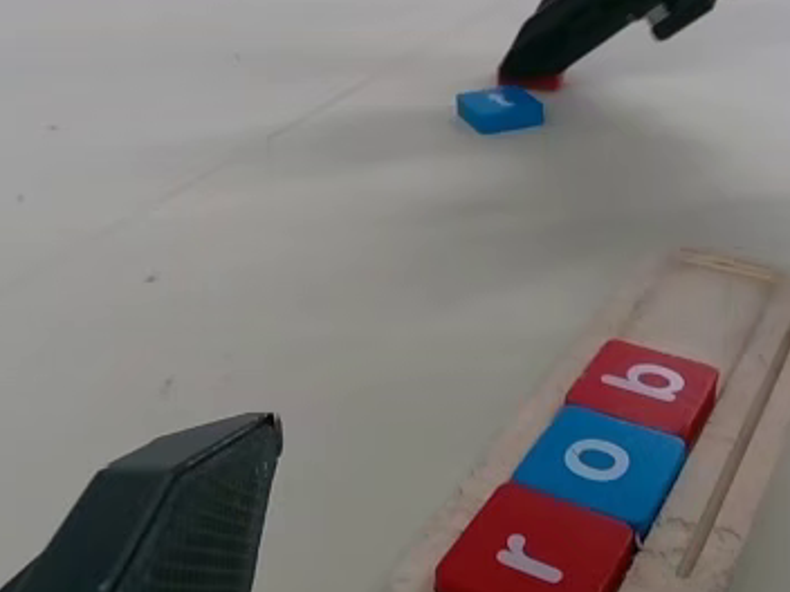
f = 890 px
will need to grip the blue block at (600, 463), how wide is it Answer: 1.3 in
